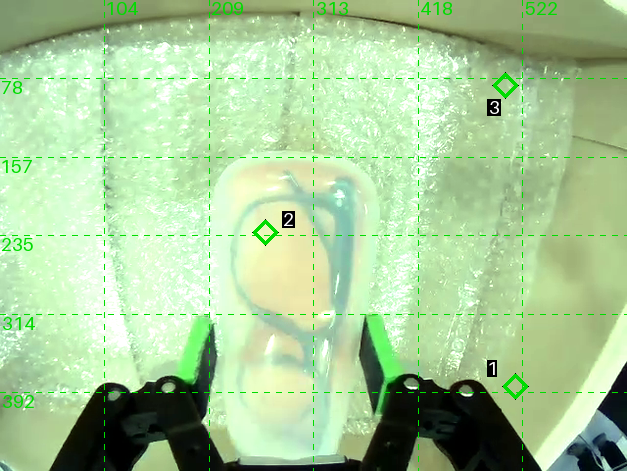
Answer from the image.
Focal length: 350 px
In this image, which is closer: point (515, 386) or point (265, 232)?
point (265, 232)
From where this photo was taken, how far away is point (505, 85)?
135 mm
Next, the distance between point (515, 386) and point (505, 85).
152 mm
